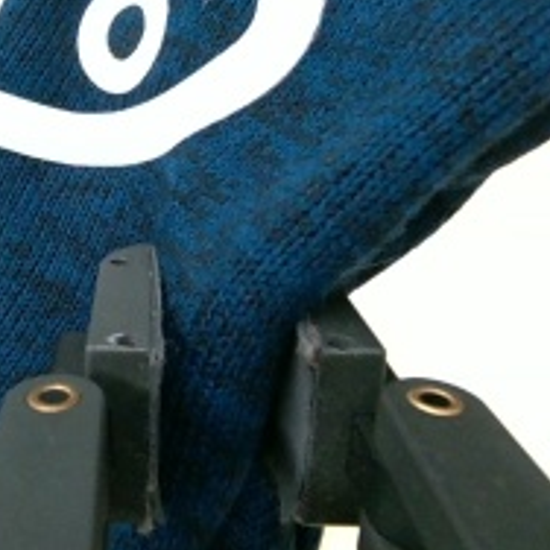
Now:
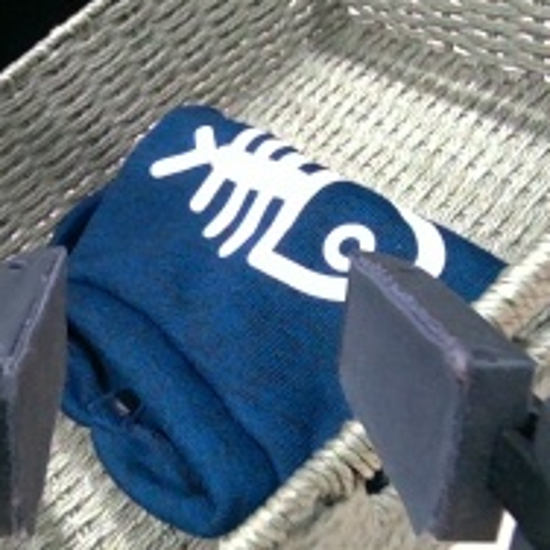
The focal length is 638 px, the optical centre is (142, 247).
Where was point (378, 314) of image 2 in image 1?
on the gripper
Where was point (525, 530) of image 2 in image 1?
on the gripper
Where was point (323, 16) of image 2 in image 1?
out of view
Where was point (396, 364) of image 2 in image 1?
on the gripper
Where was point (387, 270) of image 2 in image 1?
moved
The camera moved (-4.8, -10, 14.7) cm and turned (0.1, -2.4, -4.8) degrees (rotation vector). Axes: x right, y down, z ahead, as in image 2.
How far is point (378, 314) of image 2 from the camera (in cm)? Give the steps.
In image 1: it moves with the camera, so can't triangulate
Depth ≈ 9.0 cm
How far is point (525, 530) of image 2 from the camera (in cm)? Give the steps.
In image 1: it moves with the camera, so can't triangulate
Depth ≈ 6.6 cm
